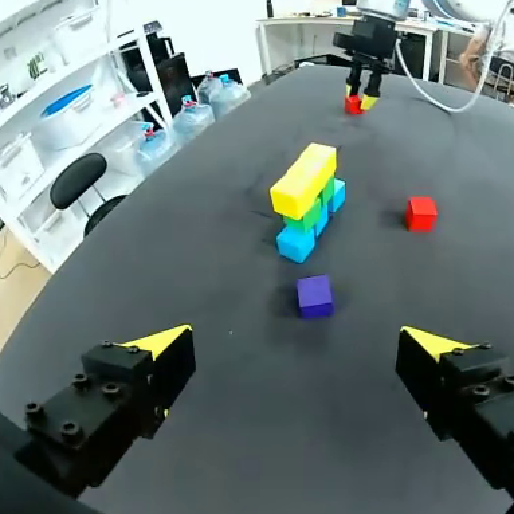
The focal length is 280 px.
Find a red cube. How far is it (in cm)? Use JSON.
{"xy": [420, 207], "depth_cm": 31.3}
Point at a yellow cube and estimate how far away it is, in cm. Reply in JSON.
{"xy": [295, 193], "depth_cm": 26.0}
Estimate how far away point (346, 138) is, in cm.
48.1
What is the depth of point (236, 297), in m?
0.295
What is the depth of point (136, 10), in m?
1.034
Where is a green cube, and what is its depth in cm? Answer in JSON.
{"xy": [303, 224], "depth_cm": 29.0}
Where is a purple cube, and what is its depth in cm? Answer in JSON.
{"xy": [313, 289], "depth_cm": 26.0}
